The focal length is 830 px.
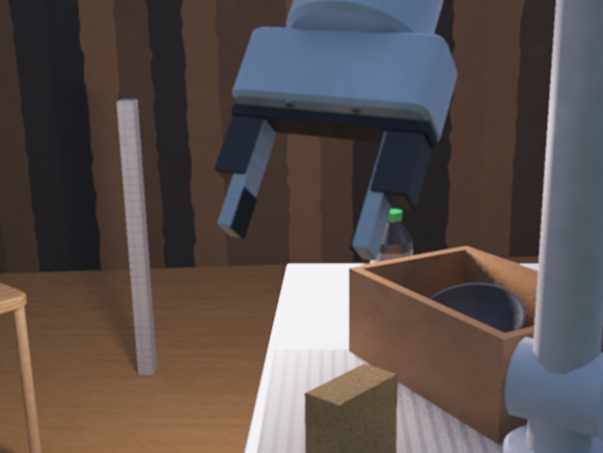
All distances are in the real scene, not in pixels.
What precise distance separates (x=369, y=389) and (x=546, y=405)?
164 millimetres

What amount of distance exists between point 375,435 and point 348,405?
0.214 feet

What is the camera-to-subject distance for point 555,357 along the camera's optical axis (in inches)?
29.94

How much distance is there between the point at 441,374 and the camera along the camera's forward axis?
95.4 centimetres

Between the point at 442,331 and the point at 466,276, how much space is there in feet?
0.861

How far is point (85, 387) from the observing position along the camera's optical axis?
2.492 metres

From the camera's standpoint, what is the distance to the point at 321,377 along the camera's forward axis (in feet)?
3.454

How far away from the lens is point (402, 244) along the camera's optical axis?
4.198 feet

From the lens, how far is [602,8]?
68.3 centimetres

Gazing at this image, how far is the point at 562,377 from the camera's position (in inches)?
29.89

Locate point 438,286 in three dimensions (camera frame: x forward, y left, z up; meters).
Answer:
(1.174, -0.194, -0.085)

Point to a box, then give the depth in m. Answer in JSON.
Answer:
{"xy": [350, 426], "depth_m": 0.789}

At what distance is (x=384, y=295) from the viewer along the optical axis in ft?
3.408

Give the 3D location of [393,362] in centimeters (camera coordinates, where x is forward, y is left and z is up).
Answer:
(104.0, -11.6, -17.0)

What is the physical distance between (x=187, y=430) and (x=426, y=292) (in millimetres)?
1244
